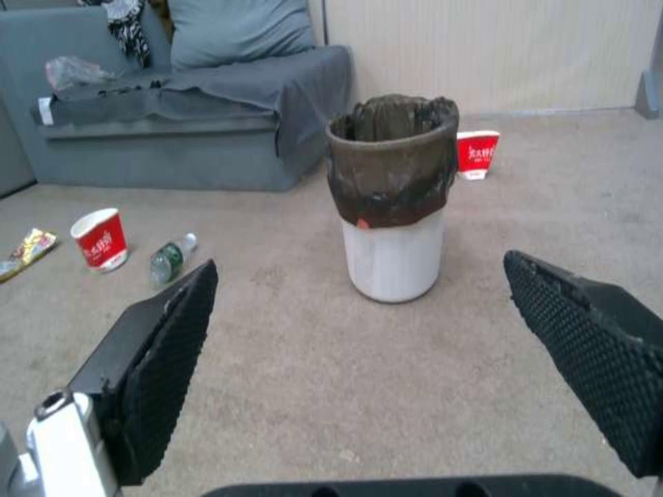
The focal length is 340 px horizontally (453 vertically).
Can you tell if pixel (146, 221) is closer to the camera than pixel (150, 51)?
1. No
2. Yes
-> 2
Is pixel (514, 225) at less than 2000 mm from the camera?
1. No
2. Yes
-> 2
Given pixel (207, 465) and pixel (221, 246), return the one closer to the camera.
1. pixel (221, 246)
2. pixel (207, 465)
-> 2
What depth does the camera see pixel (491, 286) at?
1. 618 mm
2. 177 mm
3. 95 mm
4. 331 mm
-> 1
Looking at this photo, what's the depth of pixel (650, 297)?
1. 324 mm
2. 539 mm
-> 2
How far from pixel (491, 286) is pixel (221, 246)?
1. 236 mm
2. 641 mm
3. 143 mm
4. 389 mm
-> 2
